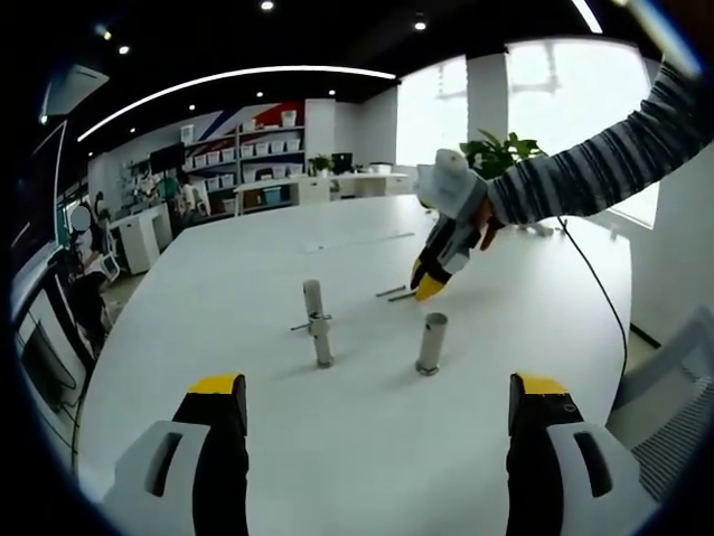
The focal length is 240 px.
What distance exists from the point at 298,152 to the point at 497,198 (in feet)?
17.089

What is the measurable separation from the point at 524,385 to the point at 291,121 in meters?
5.530

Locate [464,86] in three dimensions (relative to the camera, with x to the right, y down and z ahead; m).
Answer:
(1.463, -2.590, 2.363)

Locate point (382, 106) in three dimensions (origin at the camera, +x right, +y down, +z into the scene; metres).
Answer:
(0.477, -3.431, 4.185)

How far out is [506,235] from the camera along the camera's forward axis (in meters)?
0.636

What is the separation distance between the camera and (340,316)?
0.308 meters

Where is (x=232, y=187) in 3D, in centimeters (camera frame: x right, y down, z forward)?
(-266.6, -171.3, 434.2)

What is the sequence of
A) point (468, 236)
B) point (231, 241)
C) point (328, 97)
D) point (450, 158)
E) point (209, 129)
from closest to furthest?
point (450, 158) < point (468, 236) < point (231, 241) < point (209, 129) < point (328, 97)

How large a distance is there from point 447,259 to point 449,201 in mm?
74

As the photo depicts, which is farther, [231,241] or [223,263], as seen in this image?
[231,241]

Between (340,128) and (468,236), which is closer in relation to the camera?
(468,236)

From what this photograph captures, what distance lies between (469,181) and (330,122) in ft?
18.453

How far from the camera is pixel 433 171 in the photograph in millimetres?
242

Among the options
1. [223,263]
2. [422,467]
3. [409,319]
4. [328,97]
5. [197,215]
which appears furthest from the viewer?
[328,97]

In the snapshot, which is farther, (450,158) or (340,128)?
(340,128)

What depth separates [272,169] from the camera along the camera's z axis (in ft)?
14.911

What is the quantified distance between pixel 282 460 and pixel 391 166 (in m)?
4.489

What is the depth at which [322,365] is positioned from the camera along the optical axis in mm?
230

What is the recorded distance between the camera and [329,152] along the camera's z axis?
4.967m

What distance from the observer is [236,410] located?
7.0 cm

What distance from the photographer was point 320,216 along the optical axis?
2.708 ft

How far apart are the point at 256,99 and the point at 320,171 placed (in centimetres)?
322.5

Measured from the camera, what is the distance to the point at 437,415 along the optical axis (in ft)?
0.551
